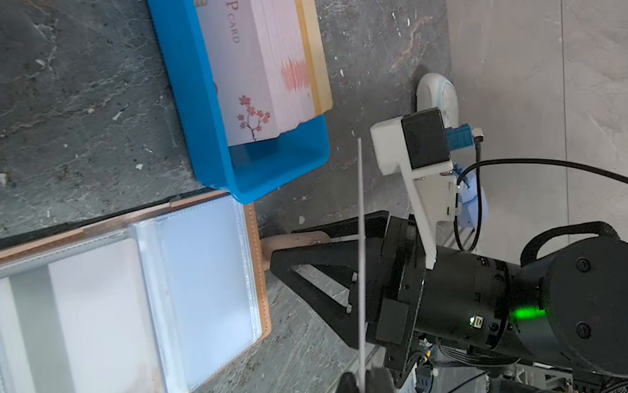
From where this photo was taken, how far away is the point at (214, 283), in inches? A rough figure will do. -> 9 inches
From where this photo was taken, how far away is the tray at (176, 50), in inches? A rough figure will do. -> 8 inches
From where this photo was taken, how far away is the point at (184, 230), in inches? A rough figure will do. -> 9 inches
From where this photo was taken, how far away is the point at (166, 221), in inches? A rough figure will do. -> 8 inches
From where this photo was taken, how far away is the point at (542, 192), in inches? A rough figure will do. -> 25 inches
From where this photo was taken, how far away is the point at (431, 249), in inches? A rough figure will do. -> 8 inches
